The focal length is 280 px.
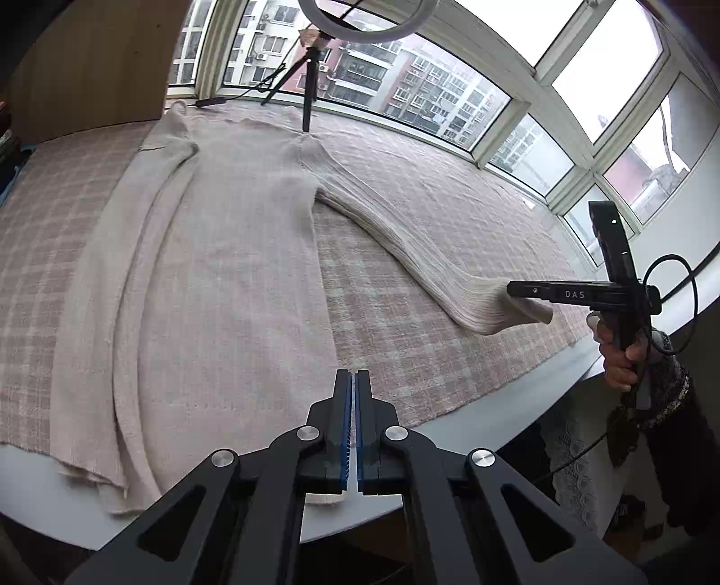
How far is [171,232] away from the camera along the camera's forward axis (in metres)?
0.237

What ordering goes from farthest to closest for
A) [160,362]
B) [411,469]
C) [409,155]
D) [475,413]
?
[409,155], [475,413], [160,362], [411,469]

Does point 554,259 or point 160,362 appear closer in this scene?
point 160,362

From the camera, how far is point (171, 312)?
0.199 metres

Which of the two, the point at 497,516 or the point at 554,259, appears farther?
the point at 554,259

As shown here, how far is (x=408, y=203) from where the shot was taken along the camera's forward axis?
1.512 feet

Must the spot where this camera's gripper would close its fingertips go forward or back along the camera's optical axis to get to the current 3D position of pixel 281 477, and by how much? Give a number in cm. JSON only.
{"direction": "back", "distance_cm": 7.2}

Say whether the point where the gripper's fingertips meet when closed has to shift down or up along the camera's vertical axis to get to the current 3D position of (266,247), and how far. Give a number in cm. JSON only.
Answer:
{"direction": "up", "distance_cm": 9.3}

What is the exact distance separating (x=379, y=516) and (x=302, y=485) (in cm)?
17.4

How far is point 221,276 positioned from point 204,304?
0.034 m

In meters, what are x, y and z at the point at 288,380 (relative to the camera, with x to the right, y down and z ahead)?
(-0.054, 0.062, 0.213)

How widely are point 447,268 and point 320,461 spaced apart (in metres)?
0.358

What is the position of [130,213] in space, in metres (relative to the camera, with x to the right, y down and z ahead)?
(-0.245, -0.098, 0.215)

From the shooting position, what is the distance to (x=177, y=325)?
196 mm

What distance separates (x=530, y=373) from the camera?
34.7cm

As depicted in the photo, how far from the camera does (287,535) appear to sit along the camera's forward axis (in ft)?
0.139

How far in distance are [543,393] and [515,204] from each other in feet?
2.362

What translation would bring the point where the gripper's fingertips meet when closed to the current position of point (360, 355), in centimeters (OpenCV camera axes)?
(0.5, 1.3, 12.6)

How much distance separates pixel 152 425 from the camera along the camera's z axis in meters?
0.149

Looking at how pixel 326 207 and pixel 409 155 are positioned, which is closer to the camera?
pixel 326 207

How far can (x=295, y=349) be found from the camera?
230 mm

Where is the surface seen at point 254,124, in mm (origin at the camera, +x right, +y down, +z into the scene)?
(-193, -345, 427)

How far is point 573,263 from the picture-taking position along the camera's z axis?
0.829m

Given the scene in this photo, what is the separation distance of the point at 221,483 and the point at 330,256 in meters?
0.273

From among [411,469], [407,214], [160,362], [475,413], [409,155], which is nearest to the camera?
[411,469]

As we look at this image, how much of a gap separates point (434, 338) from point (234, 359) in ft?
0.692

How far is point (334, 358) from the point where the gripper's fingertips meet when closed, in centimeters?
11.3
